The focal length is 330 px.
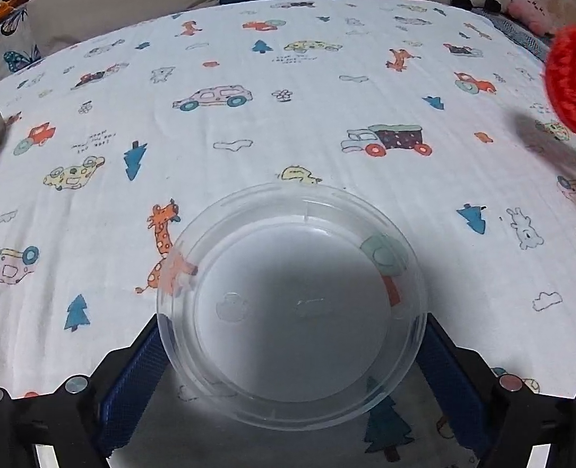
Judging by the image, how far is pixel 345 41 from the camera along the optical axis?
0.264 m

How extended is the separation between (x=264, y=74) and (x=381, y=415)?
0.747 feet

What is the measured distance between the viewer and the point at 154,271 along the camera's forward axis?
13.3 cm

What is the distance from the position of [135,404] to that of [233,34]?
1.040 feet

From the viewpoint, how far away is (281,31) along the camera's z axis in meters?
0.277

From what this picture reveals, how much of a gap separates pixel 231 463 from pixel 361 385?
0.053 metres

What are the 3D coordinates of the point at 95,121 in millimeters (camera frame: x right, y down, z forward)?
(-142, -82, 201)

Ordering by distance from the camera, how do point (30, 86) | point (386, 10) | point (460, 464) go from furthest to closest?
point (386, 10) → point (30, 86) → point (460, 464)

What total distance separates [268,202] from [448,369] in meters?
0.097

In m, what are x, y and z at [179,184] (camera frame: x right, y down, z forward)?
(-0.056, -0.025, 0.161)

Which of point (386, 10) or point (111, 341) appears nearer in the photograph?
point (111, 341)

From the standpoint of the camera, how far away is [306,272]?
0.128 meters

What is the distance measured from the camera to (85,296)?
0.127 meters

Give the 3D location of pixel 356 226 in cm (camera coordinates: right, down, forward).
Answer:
(2.9, -0.3, 13.7)

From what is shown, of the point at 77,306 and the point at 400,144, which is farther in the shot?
the point at 400,144

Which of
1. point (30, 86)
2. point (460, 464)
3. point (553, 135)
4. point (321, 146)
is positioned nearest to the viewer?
point (460, 464)

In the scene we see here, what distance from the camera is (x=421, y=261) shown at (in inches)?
5.26

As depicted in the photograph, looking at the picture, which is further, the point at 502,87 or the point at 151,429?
the point at 502,87

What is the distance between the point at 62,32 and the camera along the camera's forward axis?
0.655m

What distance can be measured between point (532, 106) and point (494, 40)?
0.183 m

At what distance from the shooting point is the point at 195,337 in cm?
11.6

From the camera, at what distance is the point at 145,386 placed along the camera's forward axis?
0.086 m

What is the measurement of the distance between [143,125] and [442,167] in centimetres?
18.7
